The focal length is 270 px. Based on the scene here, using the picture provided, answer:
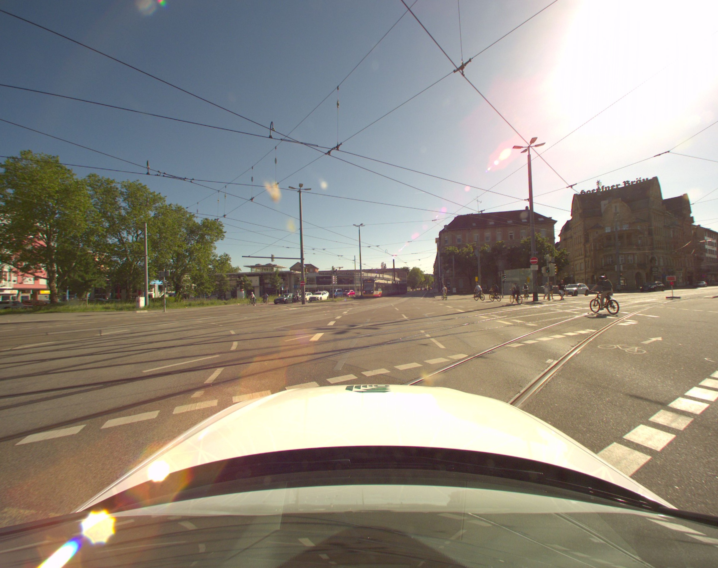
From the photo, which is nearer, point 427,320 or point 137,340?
point 137,340

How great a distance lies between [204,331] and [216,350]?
4.37 m

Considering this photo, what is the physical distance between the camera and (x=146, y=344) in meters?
8.16

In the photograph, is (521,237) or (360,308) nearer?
(360,308)

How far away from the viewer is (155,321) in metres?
16.0

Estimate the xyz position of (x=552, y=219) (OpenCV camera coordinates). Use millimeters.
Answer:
(42562, -13995, 60778)

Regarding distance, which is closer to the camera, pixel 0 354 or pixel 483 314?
pixel 0 354

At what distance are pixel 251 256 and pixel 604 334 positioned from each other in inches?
1304

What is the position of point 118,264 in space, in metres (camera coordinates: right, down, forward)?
(-39.48, -2.80, 43.14)

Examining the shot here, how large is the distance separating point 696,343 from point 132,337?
55.9ft

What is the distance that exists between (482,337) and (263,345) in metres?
6.22

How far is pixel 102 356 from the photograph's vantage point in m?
6.70

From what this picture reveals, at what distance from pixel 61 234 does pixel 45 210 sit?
40.6 ft

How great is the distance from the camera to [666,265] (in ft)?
220

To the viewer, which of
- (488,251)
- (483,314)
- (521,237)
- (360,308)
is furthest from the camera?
(521,237)

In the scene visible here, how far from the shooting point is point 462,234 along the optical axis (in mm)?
65427

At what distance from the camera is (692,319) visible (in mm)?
10353

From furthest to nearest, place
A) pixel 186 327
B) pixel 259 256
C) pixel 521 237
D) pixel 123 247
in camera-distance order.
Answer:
pixel 521 237
pixel 123 247
pixel 259 256
pixel 186 327

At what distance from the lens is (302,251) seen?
3160 cm

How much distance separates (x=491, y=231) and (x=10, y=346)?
70.8m

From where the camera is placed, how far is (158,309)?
100 ft

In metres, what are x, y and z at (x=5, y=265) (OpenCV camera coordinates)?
(-46.44, -2.15, 34.79)

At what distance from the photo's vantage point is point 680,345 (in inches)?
244
